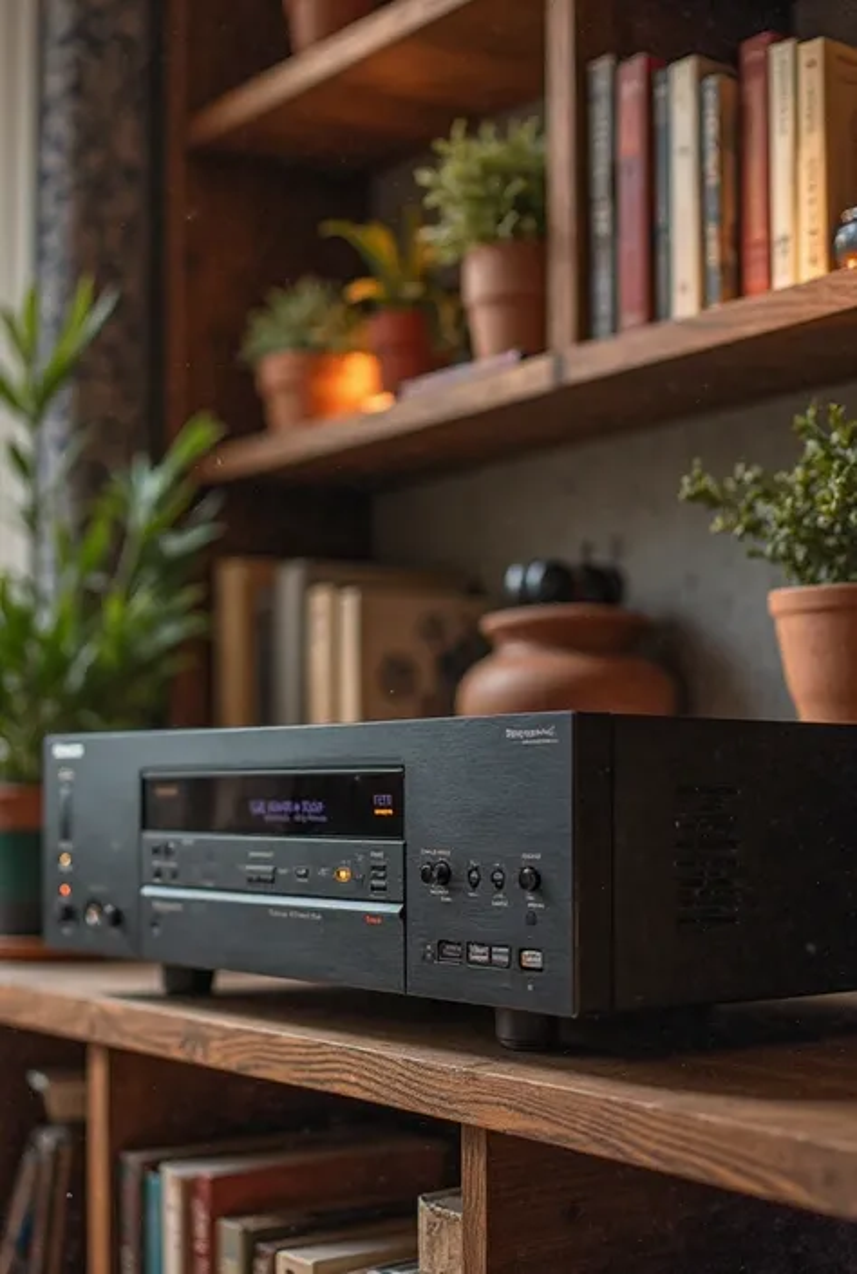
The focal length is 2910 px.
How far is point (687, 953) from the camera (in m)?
1.839
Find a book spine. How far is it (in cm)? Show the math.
Position in the image: (602, 196)
Opposite edges: (602, 58), (602, 337)
Apparent size = 337 - 58 = 279 px
True size: about 22.1 cm
Distance from the camera = focal length * true size / apparent size = 2910 * 22.1 / 279 = 230.5 cm
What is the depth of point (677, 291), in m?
2.227
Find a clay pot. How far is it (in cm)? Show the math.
Position in the image: (565, 664)
Opposite edges: (476, 664), (662, 669)
Apparent size = sqrt((662 - 476)^2 + (669 - 664)^2) = 186 px
True size: about 15.1 cm
Distance from the camera = focal length * true size / apparent size = 2910 * 15.1 / 186 = 236.2 cm
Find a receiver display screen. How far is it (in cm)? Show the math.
Position in the image: (277, 805)
Opposite edges: (143, 803), (402, 805)
Apparent size = sqrt((402 - 143)^2 + (805 - 803)^2) = 259 px
True size: about 18.2 cm
Distance from the camera = focal length * true size / apparent size = 2910 * 18.2 / 259 = 204.5 cm
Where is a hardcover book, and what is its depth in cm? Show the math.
Position in the image: (637, 190)
Opposite edges: (633, 324), (640, 53)
Apparent size = sqrt((640 - 633)^2 + (324 - 53)^2) = 271 px
True size: about 21.2 cm
Distance from the camera = focal length * true size / apparent size = 2910 * 21.2 / 271 = 227.6 cm
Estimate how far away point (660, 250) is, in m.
2.253
